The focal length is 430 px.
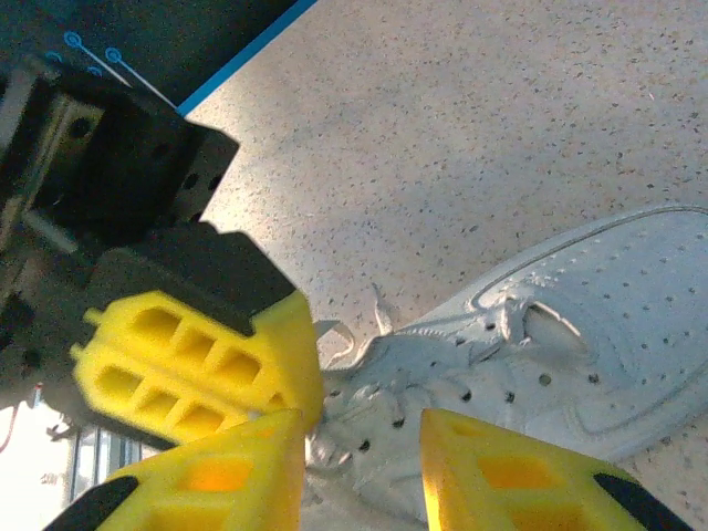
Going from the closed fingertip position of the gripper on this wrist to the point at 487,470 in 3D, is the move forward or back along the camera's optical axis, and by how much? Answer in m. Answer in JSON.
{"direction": "back", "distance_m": 0.022}

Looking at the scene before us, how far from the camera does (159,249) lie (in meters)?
0.108

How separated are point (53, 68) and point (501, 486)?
12.7cm

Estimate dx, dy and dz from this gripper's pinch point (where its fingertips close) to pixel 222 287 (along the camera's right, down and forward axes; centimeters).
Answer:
(-3.5, -3.0, 1.7)

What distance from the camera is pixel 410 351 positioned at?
16.8 centimetres

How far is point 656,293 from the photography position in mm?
146

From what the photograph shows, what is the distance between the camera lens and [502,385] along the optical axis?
0.467 ft

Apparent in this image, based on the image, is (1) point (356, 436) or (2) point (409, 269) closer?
(1) point (356, 436)

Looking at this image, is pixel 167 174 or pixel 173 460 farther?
pixel 167 174

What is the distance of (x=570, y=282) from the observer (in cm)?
15.8

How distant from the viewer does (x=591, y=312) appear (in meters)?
0.145

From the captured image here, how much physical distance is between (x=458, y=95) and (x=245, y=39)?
383 millimetres

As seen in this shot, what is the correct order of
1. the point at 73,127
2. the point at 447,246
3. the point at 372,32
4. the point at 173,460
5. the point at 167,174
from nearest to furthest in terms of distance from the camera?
the point at 173,460 → the point at 73,127 → the point at 167,174 → the point at 447,246 → the point at 372,32

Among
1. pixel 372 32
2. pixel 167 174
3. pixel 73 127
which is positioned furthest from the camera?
pixel 372 32

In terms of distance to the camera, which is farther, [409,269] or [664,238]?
[409,269]

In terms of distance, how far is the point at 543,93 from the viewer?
27.9cm

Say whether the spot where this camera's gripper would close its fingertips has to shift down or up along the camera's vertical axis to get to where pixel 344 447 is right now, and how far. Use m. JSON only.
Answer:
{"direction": "down", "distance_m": 0.021}

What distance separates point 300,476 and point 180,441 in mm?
49

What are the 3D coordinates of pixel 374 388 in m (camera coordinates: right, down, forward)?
(0.006, 0.040, 0.145)

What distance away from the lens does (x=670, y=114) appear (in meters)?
0.229

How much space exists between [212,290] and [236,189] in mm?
335

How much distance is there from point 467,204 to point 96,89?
0.709ft

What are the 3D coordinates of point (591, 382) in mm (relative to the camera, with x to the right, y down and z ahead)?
(76, 36, 139)

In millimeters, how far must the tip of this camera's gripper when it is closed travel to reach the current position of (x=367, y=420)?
48

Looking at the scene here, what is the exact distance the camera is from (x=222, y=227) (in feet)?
1.328

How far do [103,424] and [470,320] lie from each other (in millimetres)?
129

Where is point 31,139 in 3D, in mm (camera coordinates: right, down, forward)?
(-76, -31, 100)
